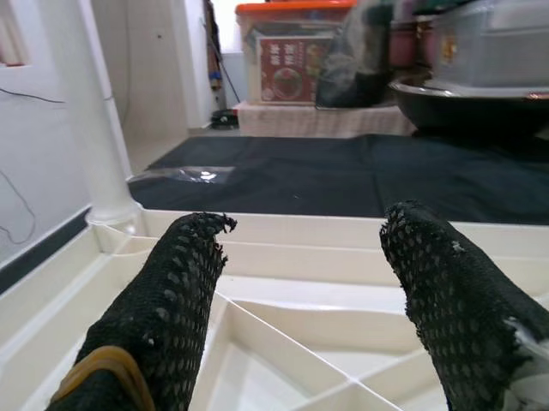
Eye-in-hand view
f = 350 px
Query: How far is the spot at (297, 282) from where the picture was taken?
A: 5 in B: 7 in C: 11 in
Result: C: 11 in
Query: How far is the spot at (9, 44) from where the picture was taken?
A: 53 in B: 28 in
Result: A: 53 in
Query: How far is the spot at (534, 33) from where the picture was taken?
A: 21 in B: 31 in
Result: A: 21 in
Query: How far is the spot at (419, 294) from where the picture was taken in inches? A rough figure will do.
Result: 3 in
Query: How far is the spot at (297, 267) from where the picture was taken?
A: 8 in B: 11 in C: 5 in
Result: B: 11 in
